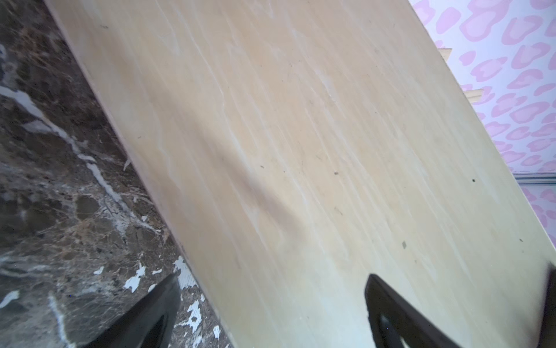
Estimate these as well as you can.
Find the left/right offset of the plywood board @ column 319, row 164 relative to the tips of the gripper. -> Right: 3.8cm
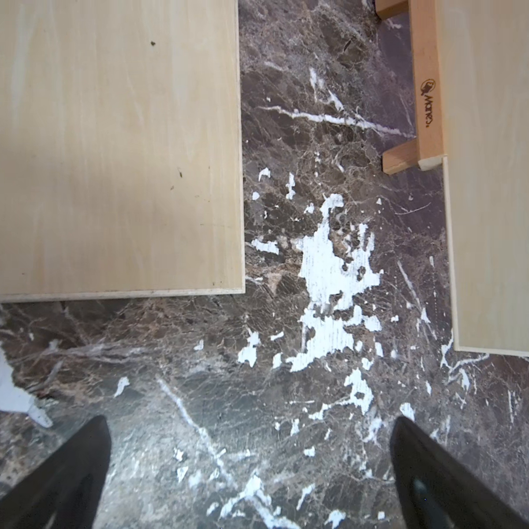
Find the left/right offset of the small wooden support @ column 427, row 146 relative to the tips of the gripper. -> Right: 15.3cm
